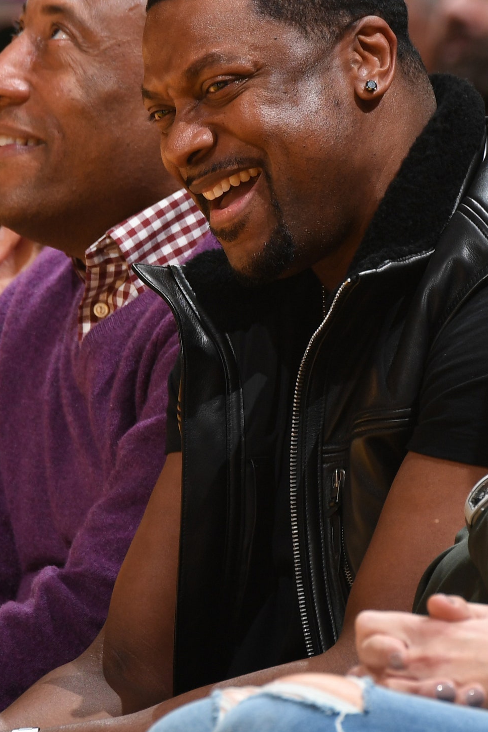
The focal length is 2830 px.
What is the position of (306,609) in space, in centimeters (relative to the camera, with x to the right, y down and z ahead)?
(8, 32, 372)

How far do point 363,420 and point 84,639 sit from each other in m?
0.84

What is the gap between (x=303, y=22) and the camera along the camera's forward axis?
374 centimetres

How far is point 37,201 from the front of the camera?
4.76 m

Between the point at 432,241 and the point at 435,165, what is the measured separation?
14 cm

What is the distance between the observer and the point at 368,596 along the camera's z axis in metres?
3.37

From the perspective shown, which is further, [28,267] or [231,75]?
[28,267]

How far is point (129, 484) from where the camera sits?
4.16 metres

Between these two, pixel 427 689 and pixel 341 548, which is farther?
pixel 341 548

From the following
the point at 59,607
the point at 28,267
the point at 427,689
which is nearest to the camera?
the point at 427,689

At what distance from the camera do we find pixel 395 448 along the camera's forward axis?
11.7 ft

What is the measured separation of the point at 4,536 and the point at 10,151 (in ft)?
2.18

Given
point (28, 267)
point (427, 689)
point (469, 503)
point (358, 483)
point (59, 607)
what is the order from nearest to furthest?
point (427, 689)
point (469, 503)
point (358, 483)
point (59, 607)
point (28, 267)

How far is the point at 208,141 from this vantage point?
3802 millimetres

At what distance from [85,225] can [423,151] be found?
1175 millimetres

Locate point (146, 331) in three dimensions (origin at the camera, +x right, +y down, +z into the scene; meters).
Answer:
(-0.15, -0.05, 4.36)

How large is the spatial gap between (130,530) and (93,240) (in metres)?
0.86

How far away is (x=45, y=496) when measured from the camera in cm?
466

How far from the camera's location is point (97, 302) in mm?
4618

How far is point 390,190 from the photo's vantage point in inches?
147

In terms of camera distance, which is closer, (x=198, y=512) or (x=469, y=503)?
(x=469, y=503)

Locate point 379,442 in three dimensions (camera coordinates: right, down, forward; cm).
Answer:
(17, 10, 357)

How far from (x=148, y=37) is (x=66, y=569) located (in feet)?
2.80
